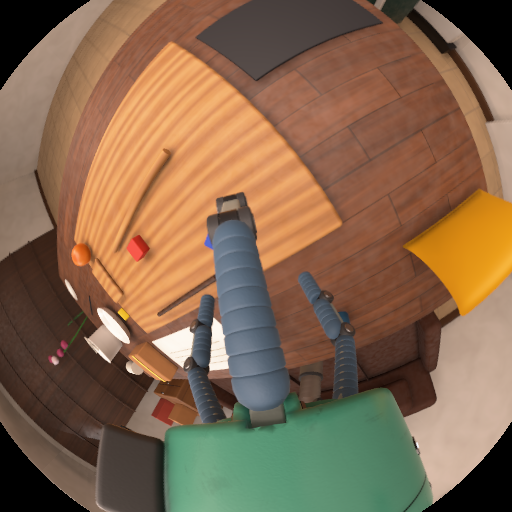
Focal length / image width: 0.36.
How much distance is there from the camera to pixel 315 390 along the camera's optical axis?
744 millimetres

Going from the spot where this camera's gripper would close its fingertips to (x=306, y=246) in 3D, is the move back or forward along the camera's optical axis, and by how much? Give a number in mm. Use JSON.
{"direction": "forward", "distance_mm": 295}

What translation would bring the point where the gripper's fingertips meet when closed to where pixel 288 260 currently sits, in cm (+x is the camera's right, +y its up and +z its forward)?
(9.9, -0.2, 34.8)

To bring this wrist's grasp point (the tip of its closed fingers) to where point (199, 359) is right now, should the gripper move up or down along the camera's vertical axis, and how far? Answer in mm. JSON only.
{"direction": "down", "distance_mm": 70}

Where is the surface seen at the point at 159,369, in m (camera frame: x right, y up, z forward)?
(-0.685, -0.805, 1.004)

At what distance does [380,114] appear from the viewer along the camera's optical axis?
0.921 ft

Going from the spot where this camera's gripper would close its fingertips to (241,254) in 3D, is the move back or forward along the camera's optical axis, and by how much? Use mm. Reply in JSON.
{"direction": "back", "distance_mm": 120}

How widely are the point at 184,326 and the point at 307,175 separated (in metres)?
0.830

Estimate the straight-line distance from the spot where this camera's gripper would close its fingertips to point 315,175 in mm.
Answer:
341

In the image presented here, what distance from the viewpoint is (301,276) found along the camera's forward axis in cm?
18.9

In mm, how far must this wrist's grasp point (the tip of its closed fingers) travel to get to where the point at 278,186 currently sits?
302

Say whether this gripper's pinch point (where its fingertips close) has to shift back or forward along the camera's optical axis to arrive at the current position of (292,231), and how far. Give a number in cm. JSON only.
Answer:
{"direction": "forward", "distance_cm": 28.1}

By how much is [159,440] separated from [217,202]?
11.6cm

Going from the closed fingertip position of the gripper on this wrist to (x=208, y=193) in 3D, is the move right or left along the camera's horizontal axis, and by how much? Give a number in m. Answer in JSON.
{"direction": "left", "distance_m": 0.121}

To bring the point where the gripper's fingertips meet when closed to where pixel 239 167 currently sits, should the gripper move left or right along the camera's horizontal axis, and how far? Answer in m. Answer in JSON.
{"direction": "left", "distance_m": 0.035}

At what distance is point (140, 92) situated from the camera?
336 mm

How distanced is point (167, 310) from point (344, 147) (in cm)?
85.7

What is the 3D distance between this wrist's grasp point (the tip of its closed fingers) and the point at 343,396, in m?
0.134

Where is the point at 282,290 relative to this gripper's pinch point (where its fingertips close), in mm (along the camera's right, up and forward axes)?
(90, -99, 401)

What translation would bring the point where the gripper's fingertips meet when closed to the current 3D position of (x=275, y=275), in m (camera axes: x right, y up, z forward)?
(0.065, -0.048, 0.381)
